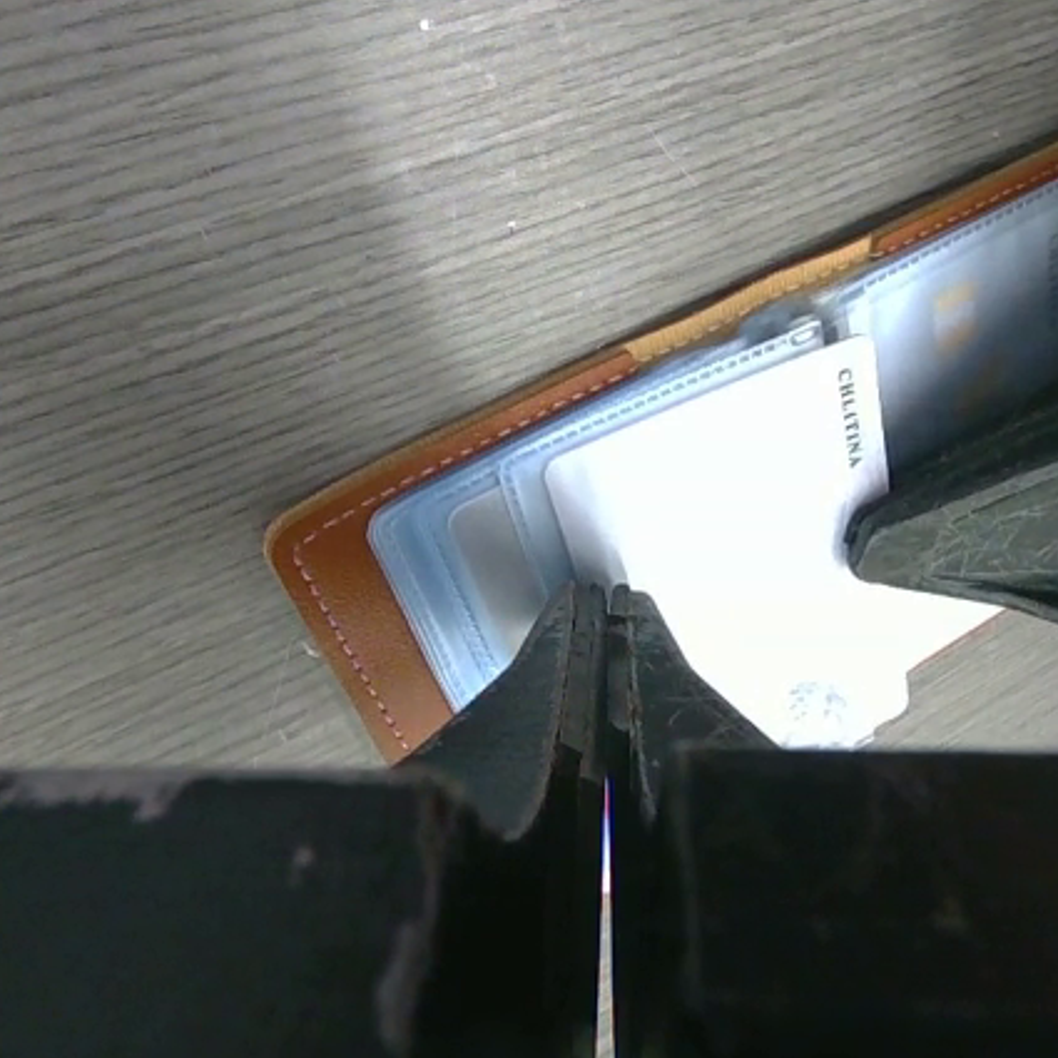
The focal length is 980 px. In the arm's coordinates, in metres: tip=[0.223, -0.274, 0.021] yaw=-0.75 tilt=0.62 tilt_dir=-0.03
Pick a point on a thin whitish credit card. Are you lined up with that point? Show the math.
Thin whitish credit card: at (715, 504)
Where the gripper would land, going straight down: (569, 571)
Offset right in the image ~ 0.021 m
Offset up in the image ~ 0.011 m
Image right, in the arm's axes = (cos(yaw), sin(yaw)) = (cos(-0.75), sin(-0.75)) = (0.732, -0.682)
Image up, in the arm's axes = (-sin(yaw), cos(yaw)) = (0.682, 0.732)
Move = offset right * image right + offset up * image up = 0.021 * (0.732, -0.682) + 0.011 * (0.682, 0.732) = (0.023, -0.006) m
New position = tip + move = (0.223, -0.274) + (0.023, -0.006) = (0.246, -0.280) m
Length of the move = sqrt(0.023**2 + (-0.006)**2) = 0.024 m
Lined up (within 0.02 m)? 0.024 >= 0.02, so no
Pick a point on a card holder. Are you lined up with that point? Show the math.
Card holder: at (416, 568)
Where the gripper would land, going straight down: (569, 571)
Offset right in the image ~ -0.027 m
Offset up in the image ~ 0.011 m
Image right, in the arm's axes = (cos(yaw), sin(yaw)) = (cos(-0.75), sin(-0.75)) = (0.732, -0.682)
Image up, in the arm's axes = (-sin(yaw), cos(yaw)) = (0.682, 0.732)
Move = offset right * image right + offset up * image up = -0.027 * (0.732, -0.682) + 0.011 * (0.682, 0.732) = (-0.012, 0.026) m
New position = tip + move = (0.223, -0.274) + (-0.012, 0.026) = (0.211, -0.248) m
Length of the move = sqrt((-0.012)**2 + 0.026**2) = 0.029 m
Lined up (within 0.02 m)? 0.029 >= 0.02, so no
